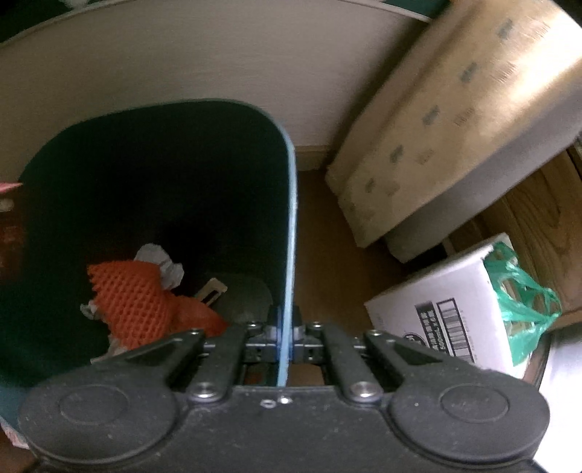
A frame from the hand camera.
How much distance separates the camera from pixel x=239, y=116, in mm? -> around 140 mm
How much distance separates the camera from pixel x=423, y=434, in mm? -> around 37 mm
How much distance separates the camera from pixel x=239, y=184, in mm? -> around 193 mm
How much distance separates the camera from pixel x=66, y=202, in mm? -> around 159 mm
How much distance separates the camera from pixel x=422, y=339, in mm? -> around 362 mm
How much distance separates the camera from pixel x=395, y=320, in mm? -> around 407 mm
